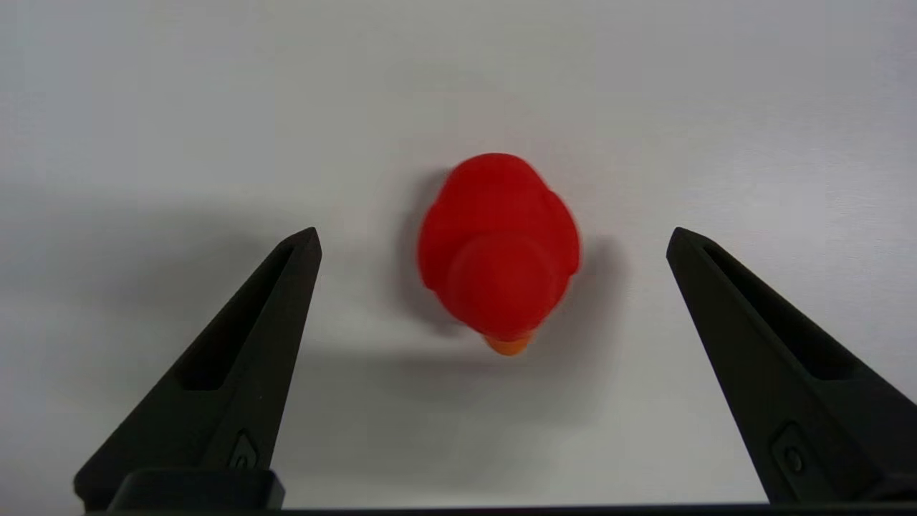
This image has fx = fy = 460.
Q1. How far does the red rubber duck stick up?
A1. 4.0 cm

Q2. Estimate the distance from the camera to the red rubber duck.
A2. 11.2 cm

